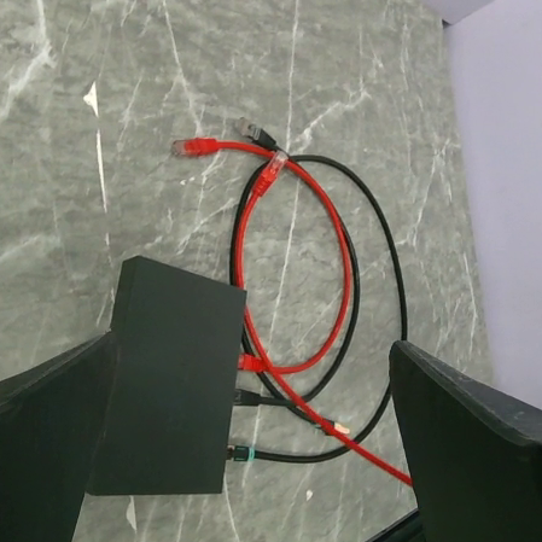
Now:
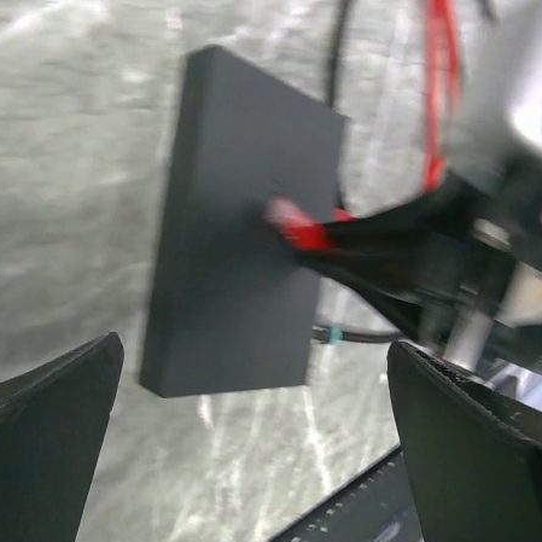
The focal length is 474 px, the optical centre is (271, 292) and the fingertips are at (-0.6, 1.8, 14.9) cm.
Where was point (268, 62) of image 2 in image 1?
[179, 256]
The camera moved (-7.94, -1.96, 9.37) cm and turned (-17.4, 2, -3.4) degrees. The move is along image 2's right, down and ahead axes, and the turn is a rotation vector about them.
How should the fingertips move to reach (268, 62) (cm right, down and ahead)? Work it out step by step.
In image 1: (179, 256)
Lens distortion: small
Without the rotation = (179, 256) rotated by (17.4, -2, 3.4) degrees = (161, 96)
Parallax in x = 161 − 268 = -107 px
Pixels from centre = 161 − 271 = -110 px
Depth = (focal length × move right − pixels from centre × move ahead) / parallax = (474 × (-7.94) − (-110) × 9.37) / (-107) = (-3763.56 − (-1030.7)) / (-107) = -2732.86 / (-107) = 25.5 cm
Right of the camera = (x − centre x) × depth / focal length = (268 − 271) × 25.5 / 474 = -0.2 cm
Down from the camera = (y − centre y) × depth / focal length = (62 − 292) × 25.5 / 474 = -12.4 cm
Offset = (right, down, depth) − fingertips = (-0.2, -12.4, 25.5) − (-0.6, 1.8, 14.9) = (0.4, -14.2, 10.6) cm
Would closing now pinch that exact spot? no
